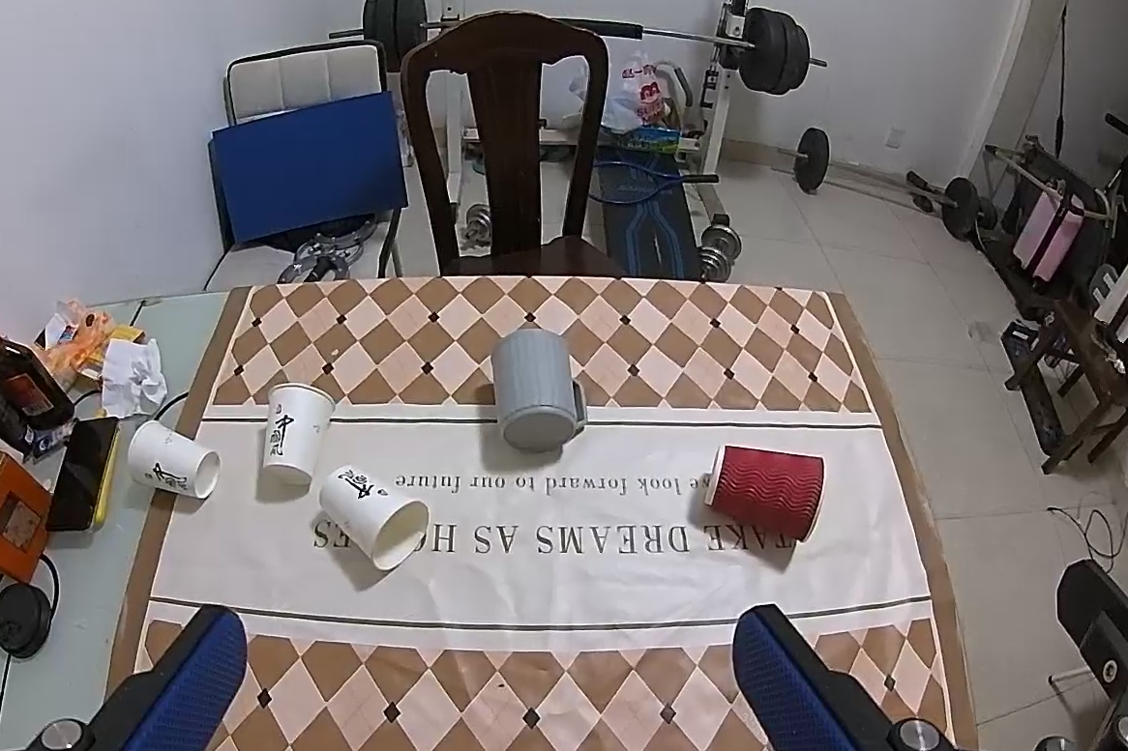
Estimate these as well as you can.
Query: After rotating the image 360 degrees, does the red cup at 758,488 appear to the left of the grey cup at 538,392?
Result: No.
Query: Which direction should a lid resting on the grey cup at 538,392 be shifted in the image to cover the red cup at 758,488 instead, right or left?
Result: Right.
